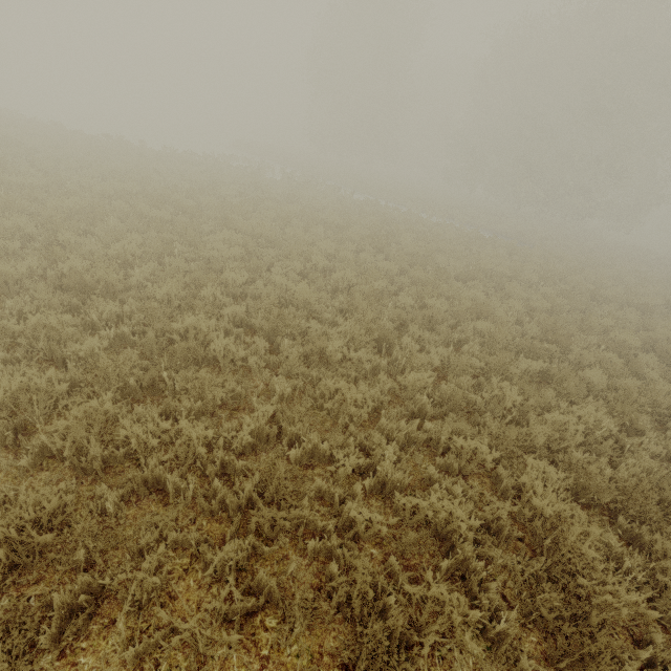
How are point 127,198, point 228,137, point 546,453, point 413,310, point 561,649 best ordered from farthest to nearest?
1. point 228,137
2. point 127,198
3. point 413,310
4. point 546,453
5. point 561,649

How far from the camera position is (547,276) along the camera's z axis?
530 inches

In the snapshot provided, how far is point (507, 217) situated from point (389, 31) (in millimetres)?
22936

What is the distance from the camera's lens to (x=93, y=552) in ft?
9.49

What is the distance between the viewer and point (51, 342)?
175 inches

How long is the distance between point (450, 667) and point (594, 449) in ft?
13.3

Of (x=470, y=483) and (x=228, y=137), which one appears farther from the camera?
(x=228, y=137)

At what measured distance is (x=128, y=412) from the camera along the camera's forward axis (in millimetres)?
4215

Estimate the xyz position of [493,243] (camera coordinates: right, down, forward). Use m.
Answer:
(8.25, -4.80, 17.55)

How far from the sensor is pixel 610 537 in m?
3.84

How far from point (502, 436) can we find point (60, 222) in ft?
32.9

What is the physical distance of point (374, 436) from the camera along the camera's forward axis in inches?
172

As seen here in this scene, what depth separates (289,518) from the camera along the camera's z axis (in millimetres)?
3221

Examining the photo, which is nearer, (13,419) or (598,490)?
(13,419)

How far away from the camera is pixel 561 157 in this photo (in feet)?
94.3

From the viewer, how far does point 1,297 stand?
5285mm

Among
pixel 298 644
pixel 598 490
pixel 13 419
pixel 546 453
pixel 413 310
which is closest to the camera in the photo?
pixel 298 644

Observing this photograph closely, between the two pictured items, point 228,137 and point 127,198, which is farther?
point 228,137

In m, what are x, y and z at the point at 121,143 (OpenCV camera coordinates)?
(-12.60, -11.31, 19.72)

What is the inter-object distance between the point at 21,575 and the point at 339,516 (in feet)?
9.06
